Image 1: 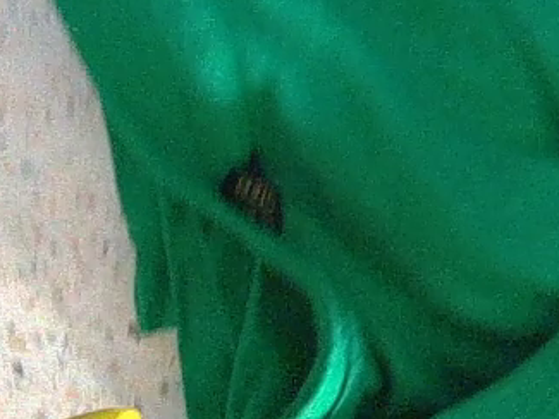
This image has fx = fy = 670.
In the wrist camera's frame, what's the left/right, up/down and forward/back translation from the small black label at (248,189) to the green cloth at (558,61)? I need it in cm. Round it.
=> right: 7; up: 3; forward: 0
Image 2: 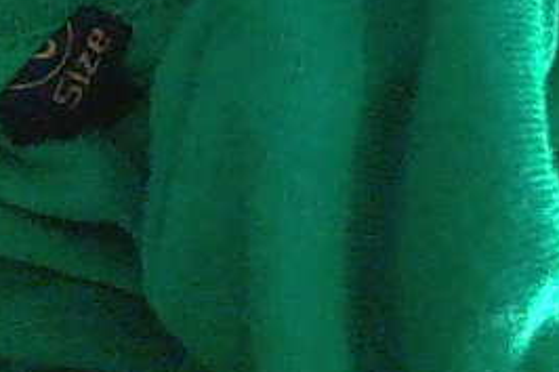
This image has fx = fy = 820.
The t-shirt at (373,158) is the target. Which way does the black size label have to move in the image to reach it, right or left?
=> right
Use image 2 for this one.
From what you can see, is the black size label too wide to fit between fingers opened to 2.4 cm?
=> No
